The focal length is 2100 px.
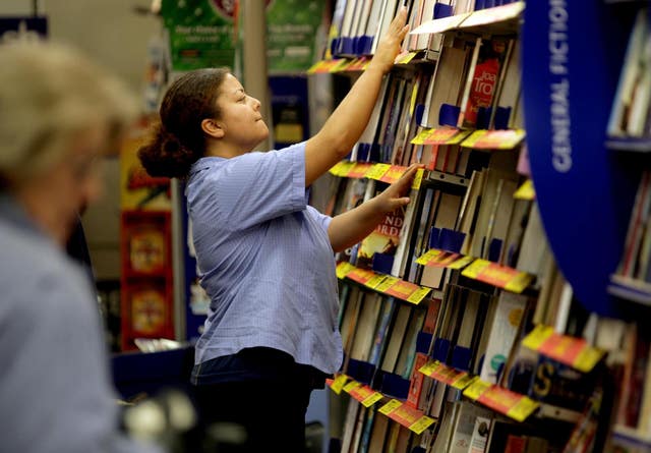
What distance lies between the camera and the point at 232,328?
679 cm

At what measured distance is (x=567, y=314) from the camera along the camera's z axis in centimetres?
541

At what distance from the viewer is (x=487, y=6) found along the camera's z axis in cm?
664

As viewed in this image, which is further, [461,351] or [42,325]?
[461,351]

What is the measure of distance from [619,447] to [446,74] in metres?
2.22

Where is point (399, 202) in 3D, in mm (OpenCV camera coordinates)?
(265, -88, 7539)

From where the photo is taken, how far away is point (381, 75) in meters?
7.06

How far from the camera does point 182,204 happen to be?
15.8 meters

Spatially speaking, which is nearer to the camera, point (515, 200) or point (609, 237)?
point (609, 237)

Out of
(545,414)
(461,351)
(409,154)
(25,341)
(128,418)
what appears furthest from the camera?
(409,154)

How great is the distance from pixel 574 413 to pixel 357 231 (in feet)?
6.78

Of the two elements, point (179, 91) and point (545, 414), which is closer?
point (545, 414)

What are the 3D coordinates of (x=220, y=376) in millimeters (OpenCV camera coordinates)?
(-337, 479, 6727)

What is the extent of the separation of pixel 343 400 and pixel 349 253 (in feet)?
7.33

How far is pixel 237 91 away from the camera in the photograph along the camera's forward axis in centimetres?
714

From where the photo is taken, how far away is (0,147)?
11.1 ft

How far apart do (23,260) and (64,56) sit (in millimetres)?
376

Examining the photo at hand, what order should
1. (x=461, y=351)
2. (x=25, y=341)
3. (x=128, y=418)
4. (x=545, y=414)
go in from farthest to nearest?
1. (x=461, y=351)
2. (x=545, y=414)
3. (x=128, y=418)
4. (x=25, y=341)

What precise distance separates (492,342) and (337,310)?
43.4 inches

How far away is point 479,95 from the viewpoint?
6707 mm

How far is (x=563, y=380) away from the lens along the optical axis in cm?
580

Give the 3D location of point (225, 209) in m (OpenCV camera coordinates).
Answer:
(-0.32, -0.06, 6.70)

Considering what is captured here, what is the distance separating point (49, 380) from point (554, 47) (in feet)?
7.42
